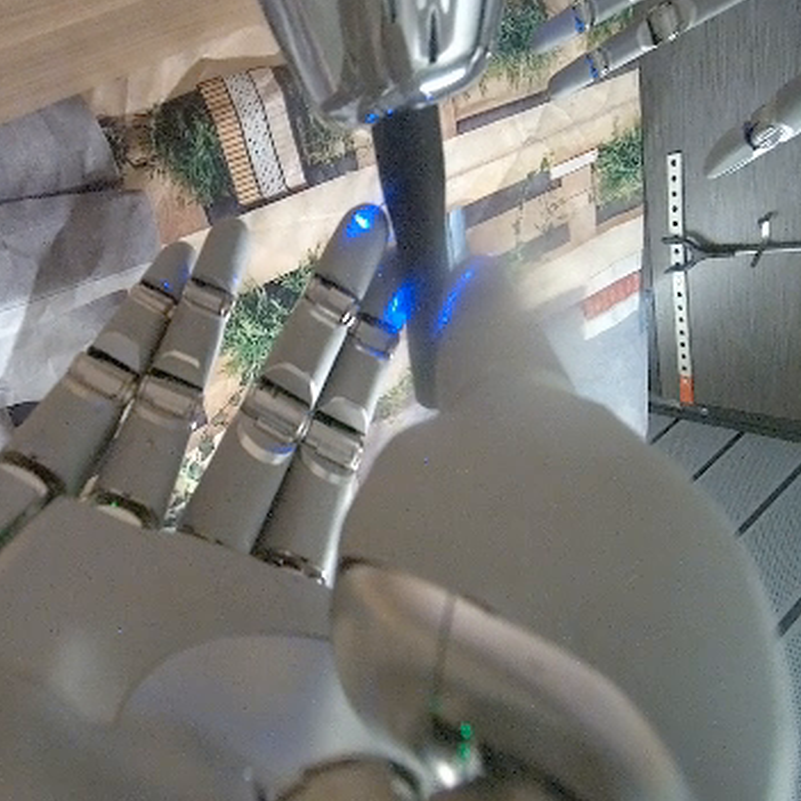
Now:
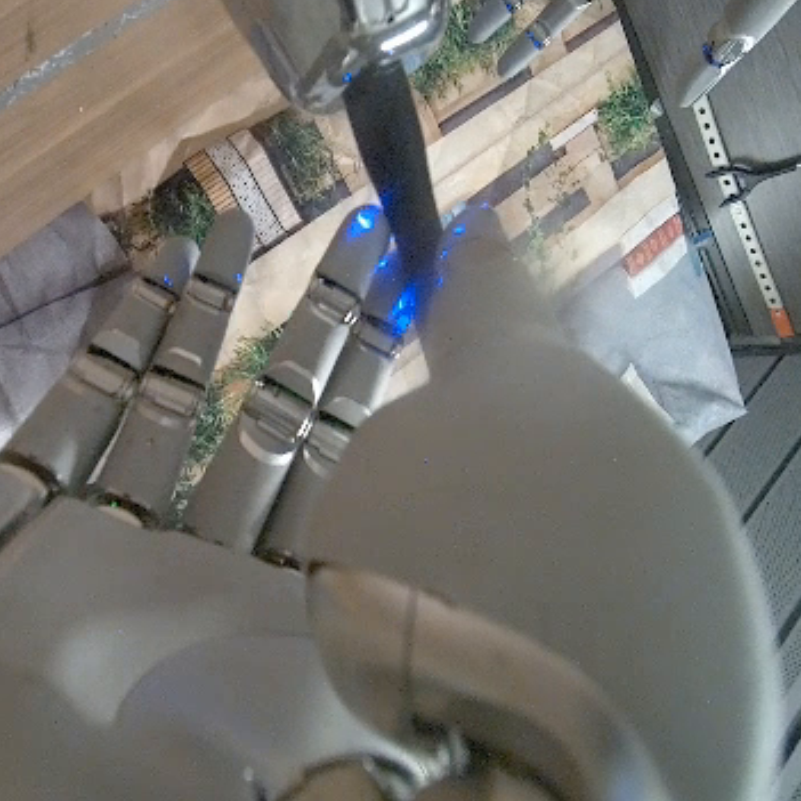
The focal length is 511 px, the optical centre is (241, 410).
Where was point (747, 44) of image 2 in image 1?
[786, 134]
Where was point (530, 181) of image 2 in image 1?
[524, 204]
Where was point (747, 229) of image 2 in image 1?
[681, 298]
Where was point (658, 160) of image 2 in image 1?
[636, 216]
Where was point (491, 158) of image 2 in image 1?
[495, 171]
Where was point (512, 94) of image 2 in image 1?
[527, 112]
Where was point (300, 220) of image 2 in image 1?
[304, 180]
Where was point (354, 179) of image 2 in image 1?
[365, 154]
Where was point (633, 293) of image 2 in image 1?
[584, 334]
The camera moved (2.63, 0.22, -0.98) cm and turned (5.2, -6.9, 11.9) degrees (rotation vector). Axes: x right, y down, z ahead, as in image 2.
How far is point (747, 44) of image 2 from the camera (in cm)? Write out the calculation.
Same point in image 1: (786, 134)
Lens distortion: small, but non-square pixels can throw off triangulation
Depth ≈ 24.3 cm
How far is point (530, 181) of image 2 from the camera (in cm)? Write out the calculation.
Same point in image 1: (524, 204)
Lens distortion: small, but non-square pixels can throw off triangulation
Depth ≈ 69.3 cm
